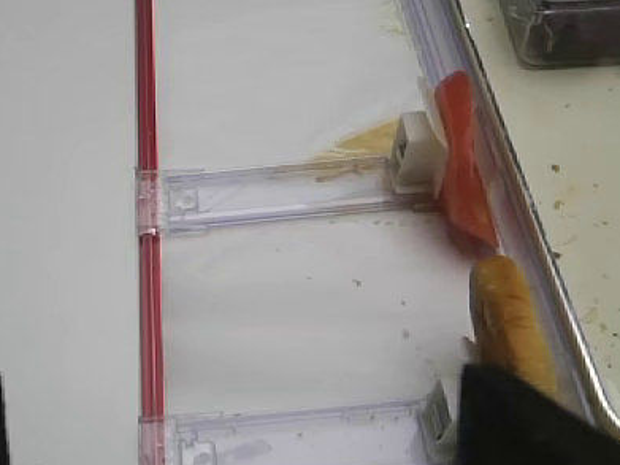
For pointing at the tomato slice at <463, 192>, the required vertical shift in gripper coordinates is down.
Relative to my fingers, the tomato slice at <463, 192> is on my right.
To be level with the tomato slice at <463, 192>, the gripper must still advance 241 mm.
